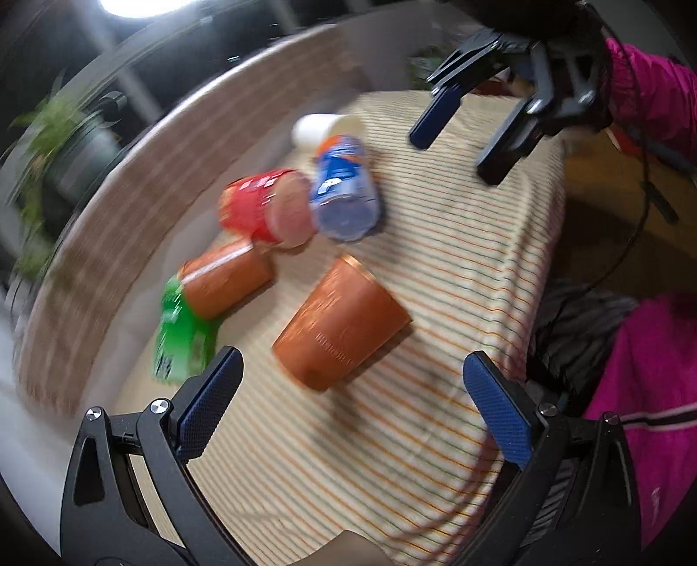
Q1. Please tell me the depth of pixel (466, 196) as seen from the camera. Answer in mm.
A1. 257

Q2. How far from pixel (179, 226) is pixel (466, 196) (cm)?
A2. 40.2

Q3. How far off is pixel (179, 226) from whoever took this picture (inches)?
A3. 14.0

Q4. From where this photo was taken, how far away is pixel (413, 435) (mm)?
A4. 161

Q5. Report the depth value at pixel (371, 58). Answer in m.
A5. 0.562

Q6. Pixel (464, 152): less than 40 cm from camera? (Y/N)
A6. Y

